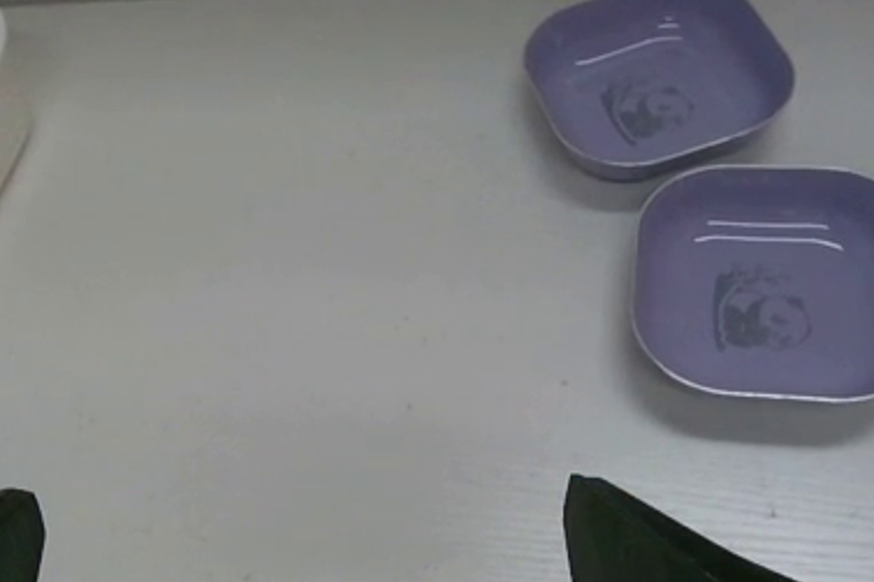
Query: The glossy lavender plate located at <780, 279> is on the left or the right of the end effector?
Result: Right
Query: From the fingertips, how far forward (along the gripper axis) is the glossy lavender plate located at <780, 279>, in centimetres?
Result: 28.4 centimetres
